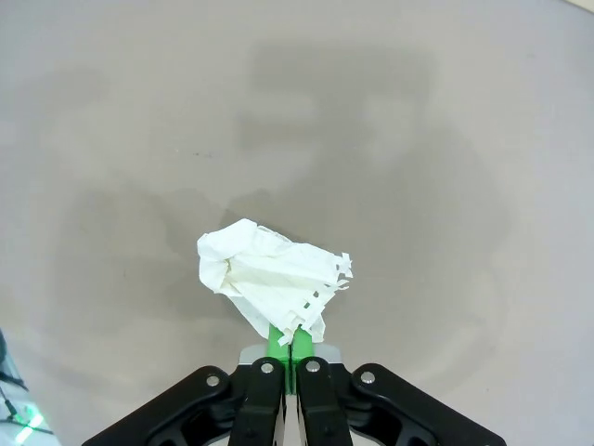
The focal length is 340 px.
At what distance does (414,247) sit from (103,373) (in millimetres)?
216

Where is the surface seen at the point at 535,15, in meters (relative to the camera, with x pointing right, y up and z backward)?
(0.124, 0.111, -0.117)

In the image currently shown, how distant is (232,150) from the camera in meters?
0.147

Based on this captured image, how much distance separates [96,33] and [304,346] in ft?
0.580

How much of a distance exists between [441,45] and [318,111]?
6.6 centimetres

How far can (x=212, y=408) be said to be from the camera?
3.32 inches

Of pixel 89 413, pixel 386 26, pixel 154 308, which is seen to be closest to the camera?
pixel 386 26

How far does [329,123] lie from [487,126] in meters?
0.077

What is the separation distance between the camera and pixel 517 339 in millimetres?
172

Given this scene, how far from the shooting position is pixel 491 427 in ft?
0.645

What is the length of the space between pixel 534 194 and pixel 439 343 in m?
0.097

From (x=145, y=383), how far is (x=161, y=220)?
4.59 inches

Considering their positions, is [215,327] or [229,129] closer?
[229,129]

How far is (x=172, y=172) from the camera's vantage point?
151 millimetres

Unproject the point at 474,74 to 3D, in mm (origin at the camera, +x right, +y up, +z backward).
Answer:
(83, 72, -131)

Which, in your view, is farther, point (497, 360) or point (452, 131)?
point (497, 360)

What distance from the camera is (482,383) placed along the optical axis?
182mm

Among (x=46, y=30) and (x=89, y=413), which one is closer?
(x=46, y=30)

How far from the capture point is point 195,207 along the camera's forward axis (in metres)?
0.156

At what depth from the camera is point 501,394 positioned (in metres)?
0.186

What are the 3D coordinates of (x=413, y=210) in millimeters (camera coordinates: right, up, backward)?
(55, 9, -152)

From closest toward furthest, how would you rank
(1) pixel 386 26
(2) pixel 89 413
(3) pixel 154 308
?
(1) pixel 386 26, (3) pixel 154 308, (2) pixel 89 413

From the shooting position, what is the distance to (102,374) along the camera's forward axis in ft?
0.638
